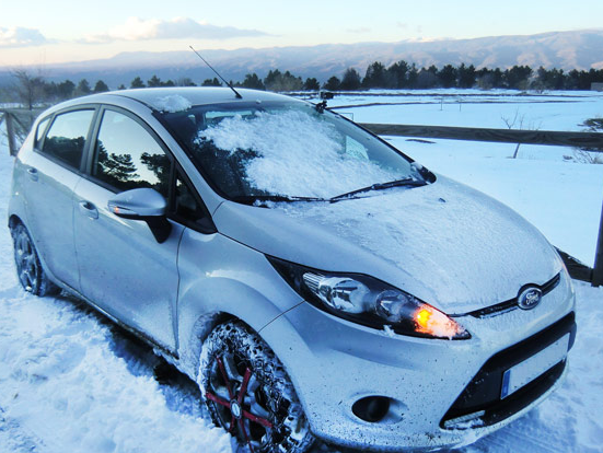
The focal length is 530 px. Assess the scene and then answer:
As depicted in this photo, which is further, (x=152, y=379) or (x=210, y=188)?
(x=152, y=379)

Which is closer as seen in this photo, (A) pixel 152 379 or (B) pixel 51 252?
(A) pixel 152 379

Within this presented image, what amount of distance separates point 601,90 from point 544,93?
649 cm

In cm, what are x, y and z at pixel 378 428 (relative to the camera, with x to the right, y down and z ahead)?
(29, 76, 200)

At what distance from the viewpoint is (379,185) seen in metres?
2.89

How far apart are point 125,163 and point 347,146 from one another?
131 centimetres

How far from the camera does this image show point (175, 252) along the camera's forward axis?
97.0 inches

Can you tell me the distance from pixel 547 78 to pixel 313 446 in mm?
70119

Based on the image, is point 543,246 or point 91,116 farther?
point 91,116

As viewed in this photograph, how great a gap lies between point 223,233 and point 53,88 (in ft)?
159

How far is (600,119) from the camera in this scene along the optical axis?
26.8m

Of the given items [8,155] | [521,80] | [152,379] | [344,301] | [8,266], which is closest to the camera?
[344,301]

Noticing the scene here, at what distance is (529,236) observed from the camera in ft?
8.69

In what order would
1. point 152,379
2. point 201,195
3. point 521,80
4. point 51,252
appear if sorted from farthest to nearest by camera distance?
1. point 521,80
2. point 51,252
3. point 152,379
4. point 201,195

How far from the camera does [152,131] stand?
274 cm

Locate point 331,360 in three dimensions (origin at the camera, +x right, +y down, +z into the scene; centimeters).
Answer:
(11, 49, 195)

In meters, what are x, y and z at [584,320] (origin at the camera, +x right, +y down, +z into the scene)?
(1.96, 0.65, 3.77)

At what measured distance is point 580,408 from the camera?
2795 millimetres

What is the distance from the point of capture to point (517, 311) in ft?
7.01

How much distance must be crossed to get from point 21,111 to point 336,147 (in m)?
11.6

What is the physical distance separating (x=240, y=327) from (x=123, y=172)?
4.05 feet

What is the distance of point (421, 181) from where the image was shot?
3.15 m

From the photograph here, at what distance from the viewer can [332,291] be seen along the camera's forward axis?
6.53ft
